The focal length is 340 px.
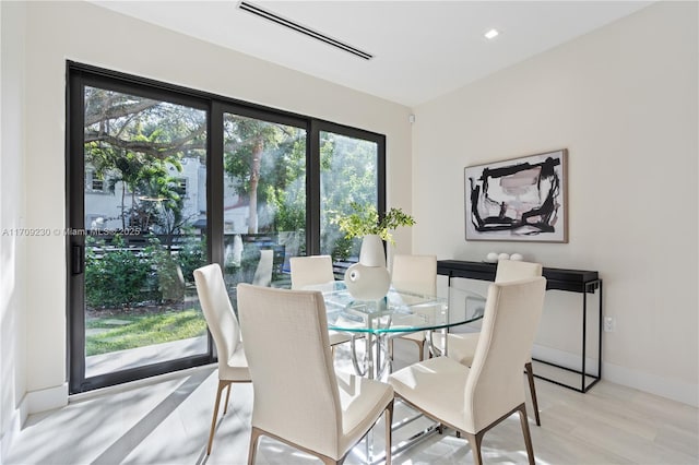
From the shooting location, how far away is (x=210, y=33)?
2.78m

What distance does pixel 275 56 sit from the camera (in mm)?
3145

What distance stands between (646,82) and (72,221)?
4.29 meters

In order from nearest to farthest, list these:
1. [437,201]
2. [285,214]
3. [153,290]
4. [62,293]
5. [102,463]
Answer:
1. [102,463]
2. [62,293]
3. [153,290]
4. [285,214]
5. [437,201]

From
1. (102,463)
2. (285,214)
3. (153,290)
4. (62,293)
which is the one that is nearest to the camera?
(102,463)

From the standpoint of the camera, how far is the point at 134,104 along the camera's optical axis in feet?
8.77

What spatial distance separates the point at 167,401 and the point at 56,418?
0.62 m

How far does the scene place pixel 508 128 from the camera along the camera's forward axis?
3408mm

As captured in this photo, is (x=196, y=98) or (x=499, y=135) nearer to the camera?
(x=196, y=98)

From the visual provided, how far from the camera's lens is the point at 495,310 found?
132 cm

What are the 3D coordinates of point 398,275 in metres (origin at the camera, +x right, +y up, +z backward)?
(0.43, -0.38, -3.03)

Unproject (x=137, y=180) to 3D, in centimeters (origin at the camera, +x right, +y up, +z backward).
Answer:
(-168, 41, -269)

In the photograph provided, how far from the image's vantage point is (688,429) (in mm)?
2020

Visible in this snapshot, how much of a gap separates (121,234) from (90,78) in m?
1.15

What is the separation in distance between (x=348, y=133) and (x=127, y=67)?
2.16 meters

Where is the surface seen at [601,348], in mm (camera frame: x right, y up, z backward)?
(2041, -943, -2758)

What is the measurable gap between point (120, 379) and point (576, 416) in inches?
126

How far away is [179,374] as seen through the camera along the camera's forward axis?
2760mm

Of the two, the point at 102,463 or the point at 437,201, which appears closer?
the point at 102,463

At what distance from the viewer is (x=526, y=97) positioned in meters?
3.25

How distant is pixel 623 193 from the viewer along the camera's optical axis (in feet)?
8.67

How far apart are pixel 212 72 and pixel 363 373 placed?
8.95 feet

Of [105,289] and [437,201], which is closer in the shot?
[105,289]
